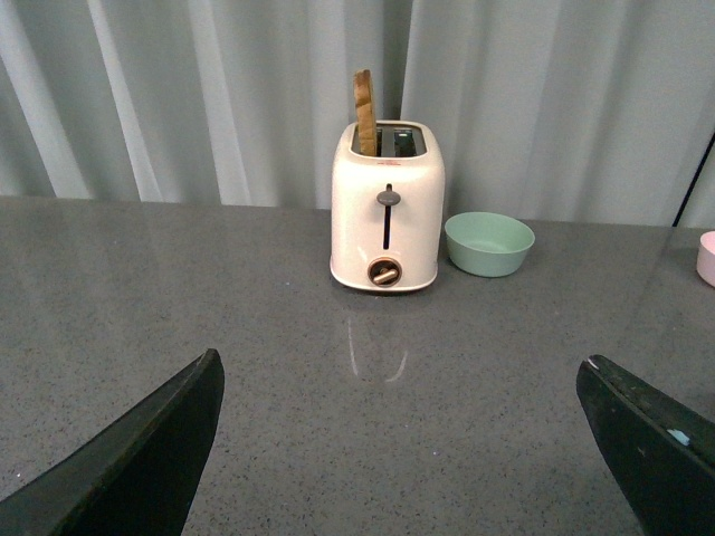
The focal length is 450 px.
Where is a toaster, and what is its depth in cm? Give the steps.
Location: (388, 194)
Edge pixels: (332, 205), (442, 207)
Span in the image = √((442 - 332)² + (207 - 205)²) = 110 px
True span ≈ 12.2 cm
Depth = focal length · true span / span in the image = 450 · 12.2 / 110 = 49.9 cm
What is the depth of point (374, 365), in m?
0.450
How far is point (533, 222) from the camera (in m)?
0.750
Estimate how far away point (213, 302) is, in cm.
54.1
